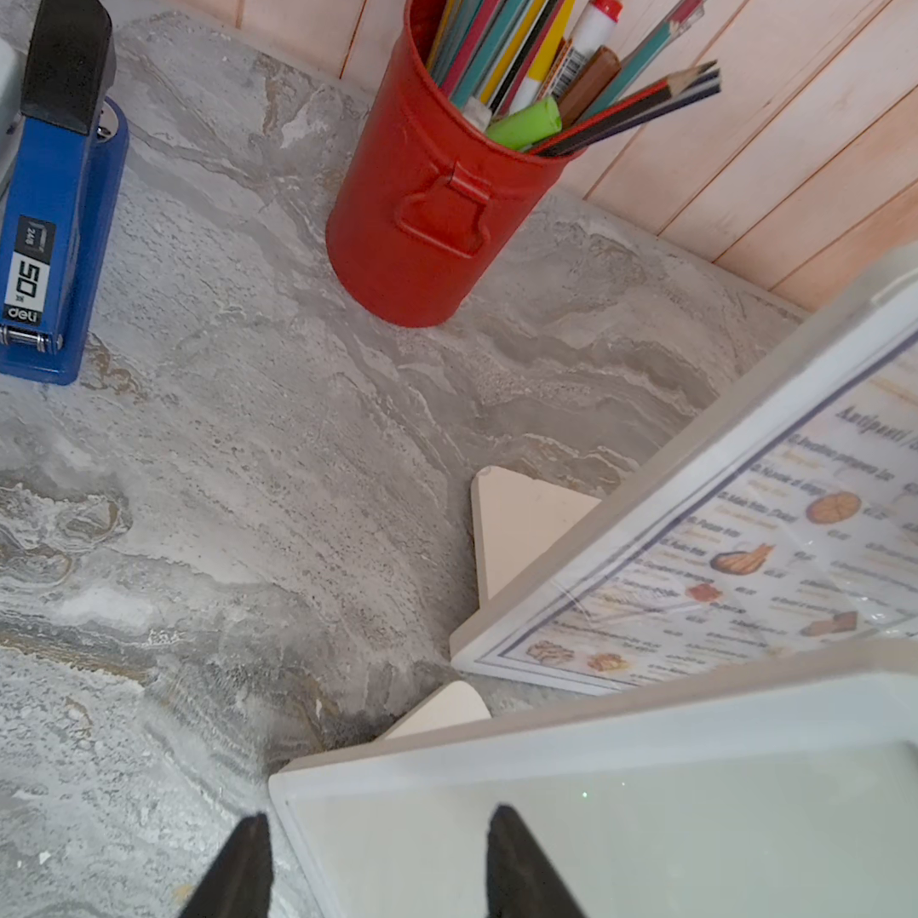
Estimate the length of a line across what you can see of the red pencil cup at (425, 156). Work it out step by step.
Physical span ≈ 8.6 cm
Endpoints: (362, 133), (540, 198)
Apparent span = √((540 - 362)² + (198 - 133)²) = 189 px
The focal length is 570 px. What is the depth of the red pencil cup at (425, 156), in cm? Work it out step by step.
Depth = focal length × physical span / apparent span = 570 × 8.6 / 189 = 25.9 cm
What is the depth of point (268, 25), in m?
0.37
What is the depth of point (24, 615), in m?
0.22
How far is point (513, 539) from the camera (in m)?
0.30
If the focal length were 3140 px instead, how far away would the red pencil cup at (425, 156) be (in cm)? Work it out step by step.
Depth = focal length × physical span / apparent span = 3140 × 8.6 / 189 = 142.9 cm
